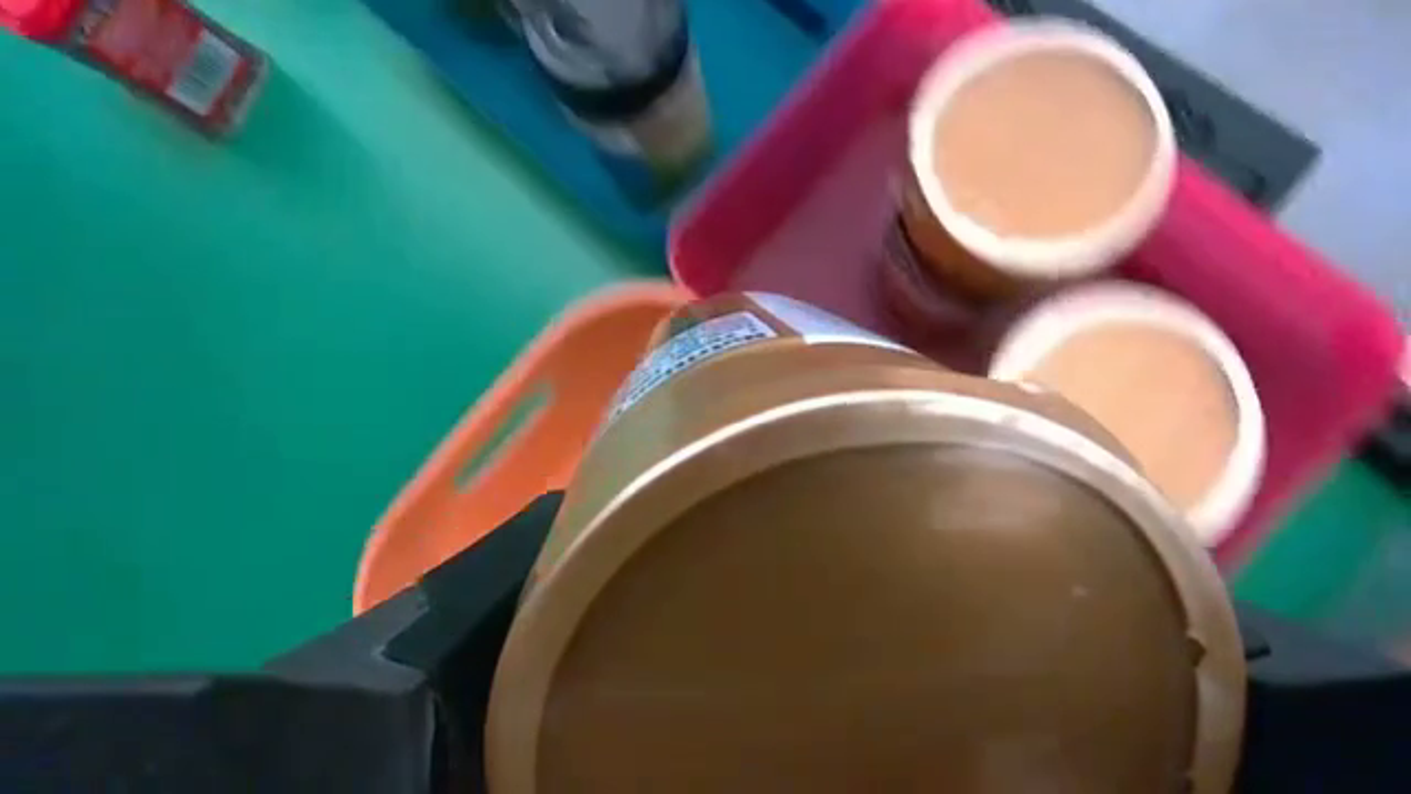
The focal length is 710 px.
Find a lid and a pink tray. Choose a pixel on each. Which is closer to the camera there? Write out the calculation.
Lid: at (918, 618), depth ~ 5.9 cm
Pink tray: at (781, 223), depth ~ 28.8 cm
Comparison: 5.9 < 28.8
Closer to the camera: lid
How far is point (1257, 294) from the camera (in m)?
0.24
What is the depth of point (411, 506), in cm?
21.7
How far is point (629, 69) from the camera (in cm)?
19.8
